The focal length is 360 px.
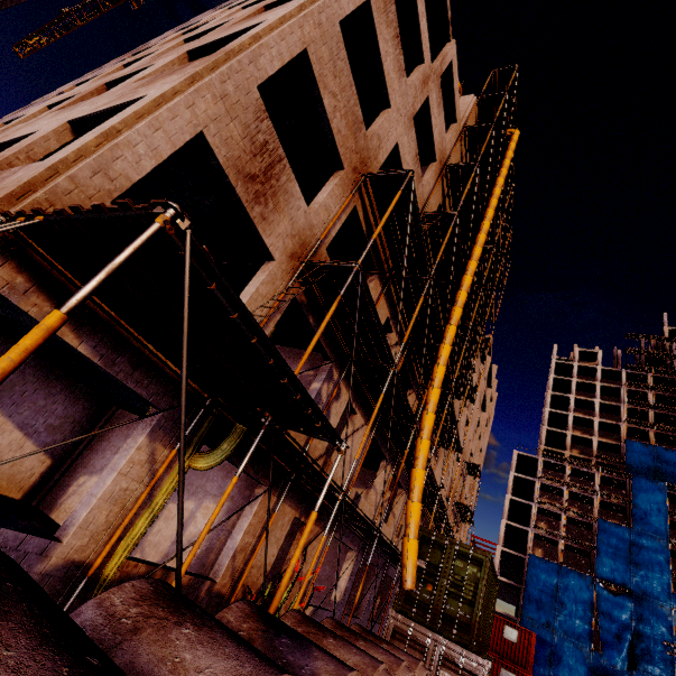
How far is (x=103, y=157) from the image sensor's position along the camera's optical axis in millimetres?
5045

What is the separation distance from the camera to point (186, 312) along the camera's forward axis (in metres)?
2.70

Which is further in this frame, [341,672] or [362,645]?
[362,645]

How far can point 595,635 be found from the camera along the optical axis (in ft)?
159

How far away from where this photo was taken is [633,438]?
65.2 meters

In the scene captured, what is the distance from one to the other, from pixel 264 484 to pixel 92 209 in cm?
768

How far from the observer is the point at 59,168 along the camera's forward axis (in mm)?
4770

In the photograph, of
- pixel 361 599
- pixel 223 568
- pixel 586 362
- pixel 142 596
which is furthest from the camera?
pixel 586 362

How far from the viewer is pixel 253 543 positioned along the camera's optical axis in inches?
356

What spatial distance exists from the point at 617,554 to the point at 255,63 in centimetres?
6752

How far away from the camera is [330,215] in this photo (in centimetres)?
999

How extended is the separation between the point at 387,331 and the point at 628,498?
61.7m

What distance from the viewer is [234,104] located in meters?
6.79

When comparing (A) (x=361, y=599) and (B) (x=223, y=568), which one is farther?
(A) (x=361, y=599)

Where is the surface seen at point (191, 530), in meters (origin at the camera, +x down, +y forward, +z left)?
(5.09, 9.54, 3.87)

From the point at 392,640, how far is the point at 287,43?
1396cm

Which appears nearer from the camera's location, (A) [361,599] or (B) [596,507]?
(A) [361,599]

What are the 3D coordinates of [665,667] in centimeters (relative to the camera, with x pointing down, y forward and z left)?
(3837, 4103, -3817)

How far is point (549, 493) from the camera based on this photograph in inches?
2387

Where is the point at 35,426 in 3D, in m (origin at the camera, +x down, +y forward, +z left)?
(2.81, 11.58, 9.61)

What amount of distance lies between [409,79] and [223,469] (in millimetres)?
15319

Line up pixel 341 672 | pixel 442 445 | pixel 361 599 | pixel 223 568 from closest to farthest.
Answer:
pixel 341 672, pixel 223 568, pixel 361 599, pixel 442 445

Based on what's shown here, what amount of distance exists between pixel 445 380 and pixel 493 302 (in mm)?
12728
